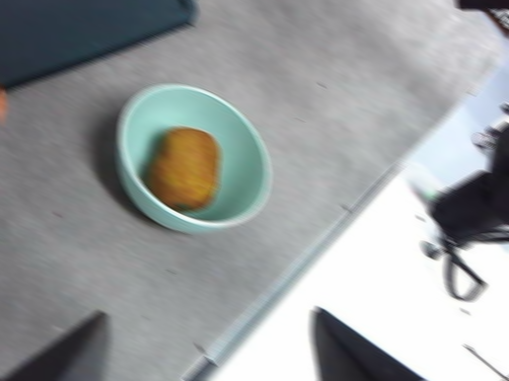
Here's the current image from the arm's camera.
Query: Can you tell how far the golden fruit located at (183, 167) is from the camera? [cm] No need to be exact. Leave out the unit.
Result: 34
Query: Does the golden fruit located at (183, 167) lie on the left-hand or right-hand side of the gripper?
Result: left
